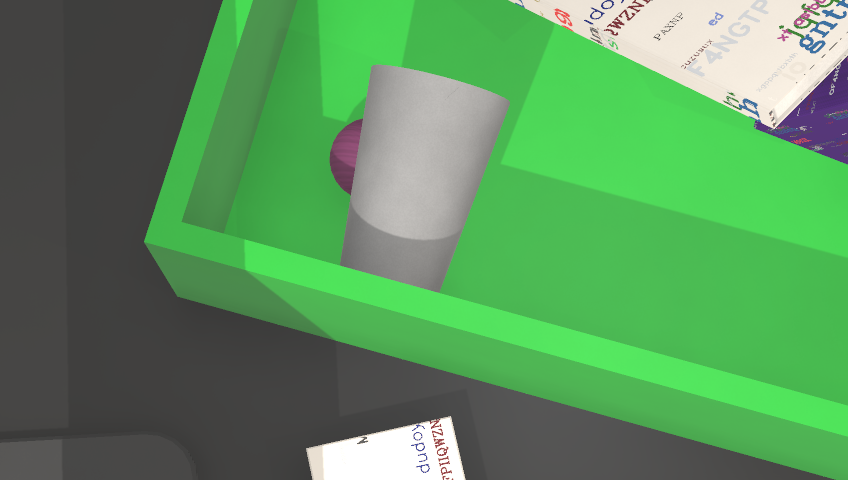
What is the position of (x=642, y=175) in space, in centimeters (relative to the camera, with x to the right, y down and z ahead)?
(11.5, -3.4, 96.0)

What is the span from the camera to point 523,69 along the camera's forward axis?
0.974m

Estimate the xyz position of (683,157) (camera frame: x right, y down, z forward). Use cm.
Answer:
(13.7, -4.4, 96.3)

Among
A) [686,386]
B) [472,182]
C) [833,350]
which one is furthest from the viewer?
[833,350]

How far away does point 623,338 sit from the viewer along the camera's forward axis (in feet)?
3.082

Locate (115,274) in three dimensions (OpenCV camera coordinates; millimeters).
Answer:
(-161, 18, 949)

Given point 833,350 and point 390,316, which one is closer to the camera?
point 390,316

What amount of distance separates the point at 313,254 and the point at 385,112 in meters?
0.112

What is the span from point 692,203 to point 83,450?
0.339 metres

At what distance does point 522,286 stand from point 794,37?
21.0cm

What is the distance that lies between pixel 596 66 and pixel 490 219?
0.102 m

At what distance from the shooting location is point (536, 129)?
966mm

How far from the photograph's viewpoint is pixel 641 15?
85.6 centimetres

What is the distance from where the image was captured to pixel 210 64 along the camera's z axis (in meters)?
0.850

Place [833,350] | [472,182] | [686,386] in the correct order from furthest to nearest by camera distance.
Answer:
[833,350] → [472,182] → [686,386]

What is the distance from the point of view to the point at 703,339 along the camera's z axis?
0.939 m

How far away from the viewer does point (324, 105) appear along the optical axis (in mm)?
969

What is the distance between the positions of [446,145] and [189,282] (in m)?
0.146

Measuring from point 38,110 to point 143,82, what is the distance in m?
0.058

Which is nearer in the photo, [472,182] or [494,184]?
[472,182]

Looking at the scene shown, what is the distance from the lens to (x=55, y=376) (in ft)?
3.072

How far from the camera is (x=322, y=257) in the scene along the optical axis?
94.9 cm
